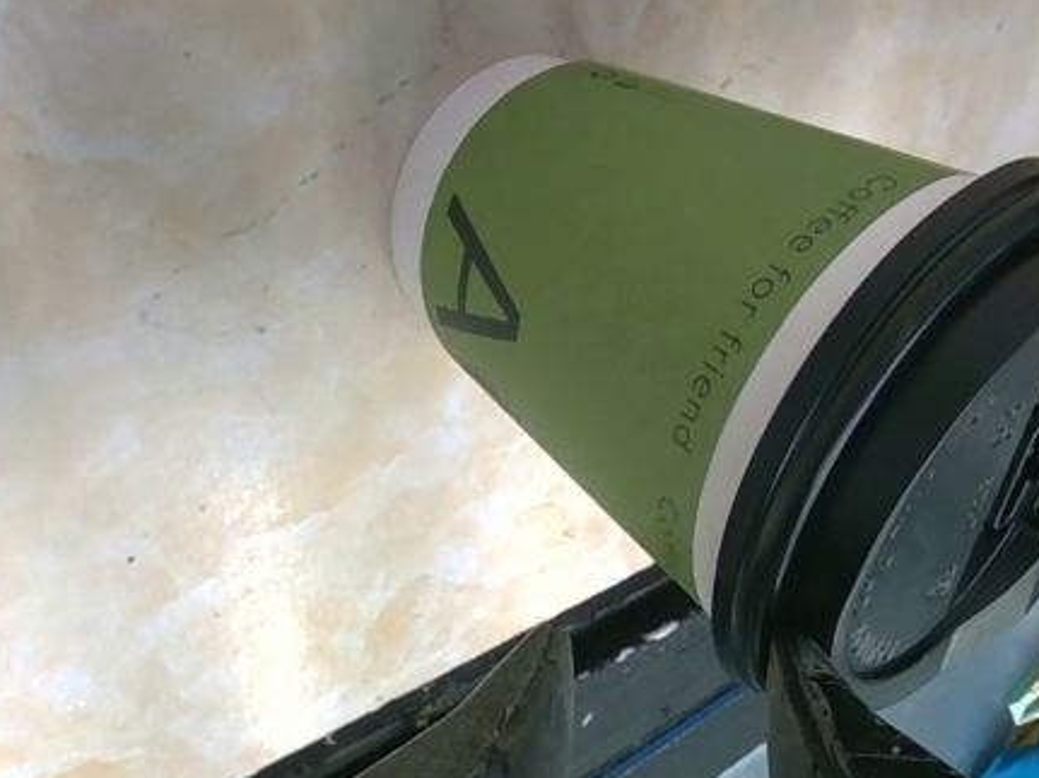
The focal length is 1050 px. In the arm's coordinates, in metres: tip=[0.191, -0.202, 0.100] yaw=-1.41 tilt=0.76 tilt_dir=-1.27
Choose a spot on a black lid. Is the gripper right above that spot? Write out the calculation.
Black lid: at (941, 456)
Going straight down, the gripper lands at: (316, 358)
Gap right in the image ≈ 0.026 m
Gap up in the image ≈ 0.035 m (measured in the arm's xy plane; from this camera angle, the point appears below the landing spot)
Image right, in the arm's axes = (cos(yaw), sin(yaw)) = (cos(-1.41), sin(-1.41)) = (0.160, -0.987)
Image up, in the arm's axes = (-sin(yaw), cos(yaw)) = (0.987, 0.160)
Move = gap right × image right + gap up × image up = 0.026 × (0.160, -0.987) + 0.035 × (0.987, 0.160) = (0.039, -0.020) m
New position = tip + move = (0.191, -0.202) + (0.039, -0.020) = (0.230, -0.222) m
Distance to move = √(0.039² + (-0.020)²) = 0.044 m
Lined up (within 0.02 m)? 0.044 ≥ 0.02, so no
